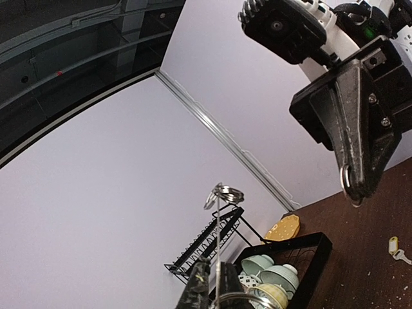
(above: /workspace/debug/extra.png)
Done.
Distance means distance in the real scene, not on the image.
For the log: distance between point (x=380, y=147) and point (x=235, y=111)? Roughly 80.0 centimetres
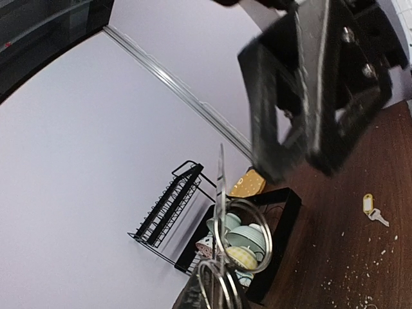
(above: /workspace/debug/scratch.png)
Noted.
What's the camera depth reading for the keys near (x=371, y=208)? Roughly 33.9 centimetres
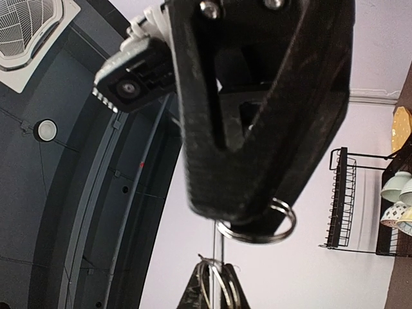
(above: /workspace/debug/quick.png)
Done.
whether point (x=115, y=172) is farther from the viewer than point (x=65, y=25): Yes
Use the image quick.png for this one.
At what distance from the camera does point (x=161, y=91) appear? Roughly 13.3 centimetres
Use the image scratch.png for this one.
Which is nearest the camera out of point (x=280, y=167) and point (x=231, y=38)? Point (x=280, y=167)
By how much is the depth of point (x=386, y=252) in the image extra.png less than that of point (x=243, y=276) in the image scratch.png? 13.9 centimetres
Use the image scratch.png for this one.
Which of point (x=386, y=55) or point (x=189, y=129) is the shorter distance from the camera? Point (x=386, y=55)
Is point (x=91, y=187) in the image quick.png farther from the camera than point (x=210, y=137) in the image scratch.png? Yes
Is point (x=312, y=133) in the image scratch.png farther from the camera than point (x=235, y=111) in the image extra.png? No
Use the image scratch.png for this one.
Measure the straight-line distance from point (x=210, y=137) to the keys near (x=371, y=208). Roughly 69.4 centimetres
